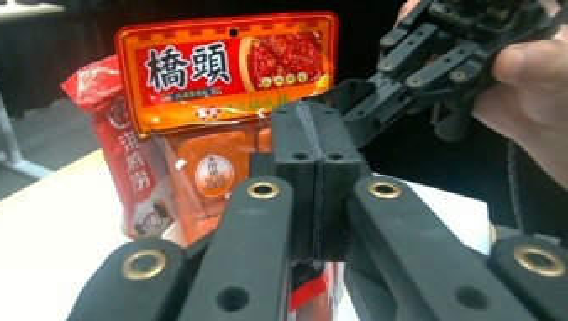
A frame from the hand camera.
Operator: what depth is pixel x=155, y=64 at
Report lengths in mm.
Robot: Approx. 276 mm
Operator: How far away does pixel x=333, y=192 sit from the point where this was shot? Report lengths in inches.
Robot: Approx. 3.4 in
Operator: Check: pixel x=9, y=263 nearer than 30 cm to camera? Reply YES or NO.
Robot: NO
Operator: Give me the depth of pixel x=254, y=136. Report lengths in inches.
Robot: Approx. 12.7 in
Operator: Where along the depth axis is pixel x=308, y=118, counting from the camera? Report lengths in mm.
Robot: Approx. 108 mm
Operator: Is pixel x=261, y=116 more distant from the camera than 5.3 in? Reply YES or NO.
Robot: YES
